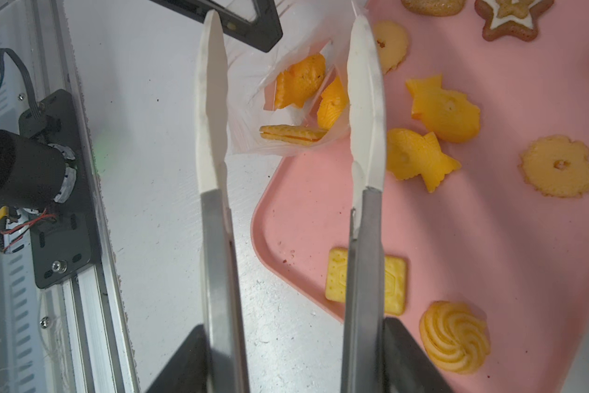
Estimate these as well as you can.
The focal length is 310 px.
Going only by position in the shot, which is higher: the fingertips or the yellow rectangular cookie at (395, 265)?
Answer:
the yellow rectangular cookie at (395, 265)
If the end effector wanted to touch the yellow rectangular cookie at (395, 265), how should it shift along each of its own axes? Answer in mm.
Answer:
right 79 / down 70 / forward 105
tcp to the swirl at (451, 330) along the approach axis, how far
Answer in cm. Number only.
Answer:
7.2
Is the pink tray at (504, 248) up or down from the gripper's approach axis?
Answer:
down
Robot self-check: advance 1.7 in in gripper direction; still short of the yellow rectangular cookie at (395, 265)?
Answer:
yep
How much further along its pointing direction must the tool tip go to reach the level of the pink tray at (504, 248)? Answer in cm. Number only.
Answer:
10.4
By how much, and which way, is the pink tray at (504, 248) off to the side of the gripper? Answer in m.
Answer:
right 0.148
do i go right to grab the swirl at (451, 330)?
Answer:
yep
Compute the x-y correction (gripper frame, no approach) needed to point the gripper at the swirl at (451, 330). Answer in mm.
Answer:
right 106 / down 89
